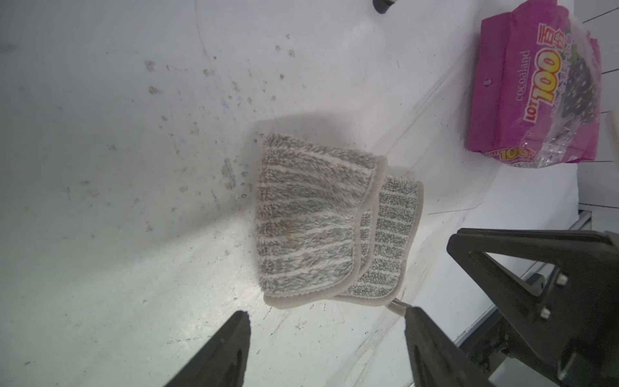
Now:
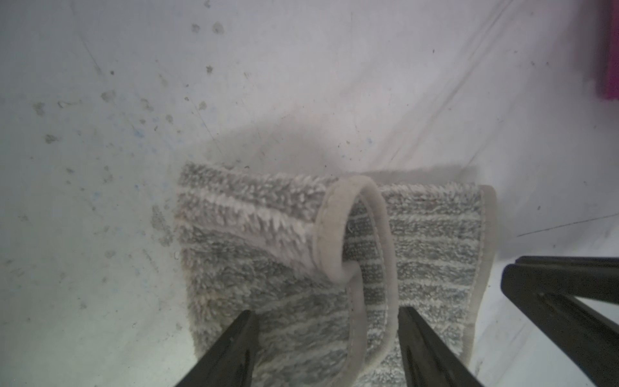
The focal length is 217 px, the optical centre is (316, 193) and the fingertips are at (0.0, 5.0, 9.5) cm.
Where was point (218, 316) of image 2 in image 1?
[286, 232]
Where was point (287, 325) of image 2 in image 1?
[325, 243]
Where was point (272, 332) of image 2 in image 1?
[317, 247]
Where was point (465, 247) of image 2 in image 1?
[408, 212]
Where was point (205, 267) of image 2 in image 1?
[282, 199]
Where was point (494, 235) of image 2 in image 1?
[421, 208]
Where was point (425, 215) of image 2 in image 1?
[392, 191]
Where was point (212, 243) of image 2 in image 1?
[289, 184]
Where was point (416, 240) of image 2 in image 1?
[385, 206]
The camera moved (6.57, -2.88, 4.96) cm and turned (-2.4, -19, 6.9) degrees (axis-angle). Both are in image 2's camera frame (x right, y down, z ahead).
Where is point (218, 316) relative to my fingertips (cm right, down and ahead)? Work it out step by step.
Match in image 1: (286, 232)
Lens distortion: small
Without the rotation = (286, 232) rotated by (2.4, 19, -6.9) degrees = (363, 222)
Shift in x = 363 - 218 = 145 px
Pixels from centre = 363 - 316 = 47 px
Depth = (focal length × move right - pixels from centre × move ahead) / shift = (217 × 6.57 - 47 × 4.96) / 145 = (1425.69 - 233.12) / 145 = 1192.57 / 145 = 8.2 cm
Right of the camera ≈ -3.7 cm
Down from the camera ≈ 4.4 cm
From the fingertips = (right, down, depth) - fingertips = (-3.7, 4.4, 8.2) - (0.0, 5.0, 9.5) = (-3.7, -0.6, -1.3) cm
Between the fingers? maybe
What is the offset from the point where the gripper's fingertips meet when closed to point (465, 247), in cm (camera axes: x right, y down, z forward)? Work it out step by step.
Match in image 1: (408, 212)
Lens distortion: small
Without the rotation = (408, 212) rotated by (2.4, 19, -6.9) degrees = (512, 187)
Shift in y = 187 - 247 = -60 px
Pixels from centre = 187 - 193 = -6 px
Depth = (focal length × move down - pixels from centre × move ahead) / shift = (217 × (-2.88) - (-6) × 4.96) / (-60) = (-624.96 - (-29.76)) / (-60) = -595.2 / (-60) = 9.9 cm
Right of the camera ≈ 6.8 cm
Down from the camera ≈ 2.3 cm
From the fingertips = (right, down, depth) - fingertips = (6.8, 2.3, 9.9) - (0.0, 5.0, 9.5) = (6.8, -2.7, 0.4) cm
Between the fingers? no
